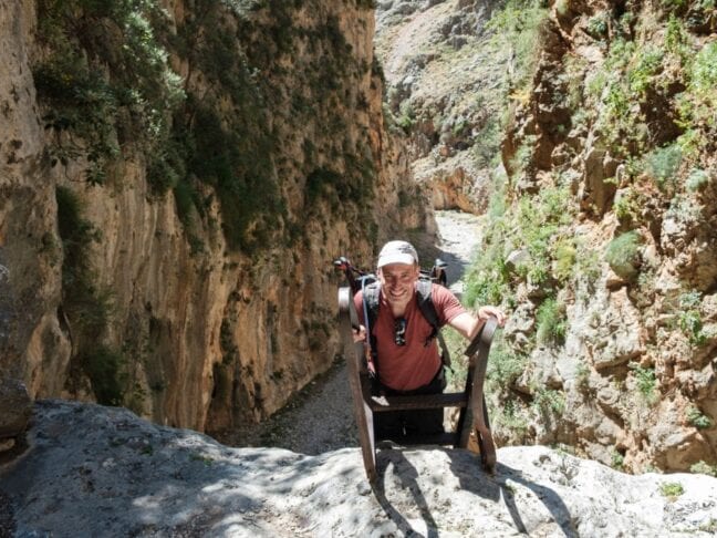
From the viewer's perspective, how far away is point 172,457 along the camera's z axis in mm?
4775

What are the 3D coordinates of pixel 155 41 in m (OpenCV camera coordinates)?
(-4.22, -4.73, 12.69)

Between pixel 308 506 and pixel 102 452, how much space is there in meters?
1.81

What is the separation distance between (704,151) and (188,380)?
11.1 m

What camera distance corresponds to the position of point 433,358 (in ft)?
12.8

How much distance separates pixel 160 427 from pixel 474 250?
969cm

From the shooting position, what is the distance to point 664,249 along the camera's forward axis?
294 inches

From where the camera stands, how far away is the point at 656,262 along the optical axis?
764 centimetres

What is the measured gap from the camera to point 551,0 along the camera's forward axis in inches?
432

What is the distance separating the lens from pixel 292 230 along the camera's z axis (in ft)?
73.9

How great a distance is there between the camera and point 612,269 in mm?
8251

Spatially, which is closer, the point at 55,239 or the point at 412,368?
the point at 412,368

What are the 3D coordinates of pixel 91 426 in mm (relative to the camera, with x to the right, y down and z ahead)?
(-2177, 1284, 4954)

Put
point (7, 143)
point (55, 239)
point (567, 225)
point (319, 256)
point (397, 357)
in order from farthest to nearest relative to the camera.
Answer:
point (319, 256), point (567, 225), point (55, 239), point (7, 143), point (397, 357)

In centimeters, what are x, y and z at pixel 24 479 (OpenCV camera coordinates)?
(-232, 146, 421)

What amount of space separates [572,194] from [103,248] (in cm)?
715

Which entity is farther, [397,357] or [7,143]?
[7,143]

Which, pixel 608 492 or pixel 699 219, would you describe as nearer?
pixel 608 492

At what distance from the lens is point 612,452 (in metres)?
7.75

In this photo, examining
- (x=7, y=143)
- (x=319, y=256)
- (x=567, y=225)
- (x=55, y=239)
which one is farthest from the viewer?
(x=319, y=256)

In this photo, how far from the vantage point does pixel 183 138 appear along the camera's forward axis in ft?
47.7

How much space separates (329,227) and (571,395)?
59.7 ft

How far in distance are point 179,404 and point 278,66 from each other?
1368 cm
